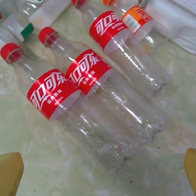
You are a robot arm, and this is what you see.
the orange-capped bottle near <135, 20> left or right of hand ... Right.
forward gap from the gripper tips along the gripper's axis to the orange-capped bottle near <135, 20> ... 10.3 inches.
